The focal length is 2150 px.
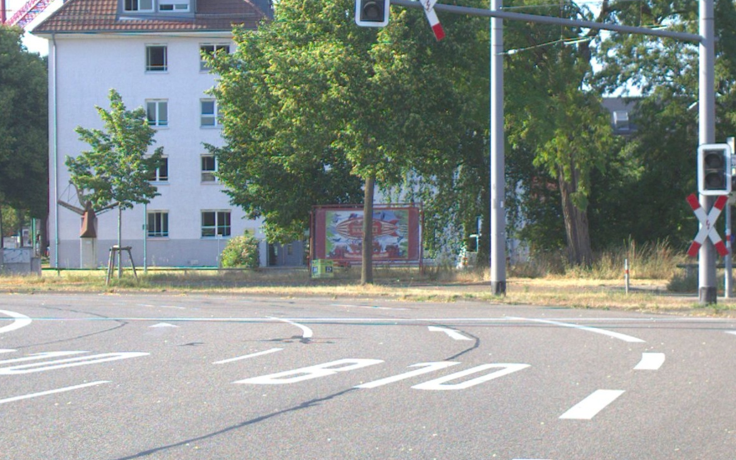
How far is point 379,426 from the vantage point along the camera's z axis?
629 inches

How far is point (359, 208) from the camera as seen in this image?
69.2 meters

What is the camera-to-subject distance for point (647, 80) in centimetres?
6924

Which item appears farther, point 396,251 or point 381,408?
point 396,251

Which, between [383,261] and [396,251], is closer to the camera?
[383,261]

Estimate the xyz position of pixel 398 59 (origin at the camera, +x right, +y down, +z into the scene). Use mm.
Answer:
(767, -4197, 53380)

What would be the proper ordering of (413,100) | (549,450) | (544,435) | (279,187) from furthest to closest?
1. (279,187)
2. (413,100)
3. (544,435)
4. (549,450)

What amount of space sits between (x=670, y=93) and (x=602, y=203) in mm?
8149

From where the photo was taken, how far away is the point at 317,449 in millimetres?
14374

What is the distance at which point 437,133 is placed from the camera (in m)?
54.0

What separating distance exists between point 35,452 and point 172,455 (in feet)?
2.96

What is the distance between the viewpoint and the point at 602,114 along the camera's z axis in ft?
201

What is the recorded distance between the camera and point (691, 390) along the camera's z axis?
20.0 metres

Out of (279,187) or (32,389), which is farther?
(279,187)

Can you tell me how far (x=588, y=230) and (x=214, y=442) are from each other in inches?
2004

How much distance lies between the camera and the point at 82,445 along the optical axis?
1455 cm

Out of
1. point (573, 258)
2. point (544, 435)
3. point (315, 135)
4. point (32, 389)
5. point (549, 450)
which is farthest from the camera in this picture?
point (573, 258)

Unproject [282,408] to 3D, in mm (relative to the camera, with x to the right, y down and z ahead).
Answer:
(-702, 1442, 17519)

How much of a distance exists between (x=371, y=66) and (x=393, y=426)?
125 feet

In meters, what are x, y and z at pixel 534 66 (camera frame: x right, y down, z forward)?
(4.54, -4.42, 58.96)

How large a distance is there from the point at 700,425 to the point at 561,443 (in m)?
1.87

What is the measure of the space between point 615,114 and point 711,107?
8116 millimetres

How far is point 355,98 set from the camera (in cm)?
5372
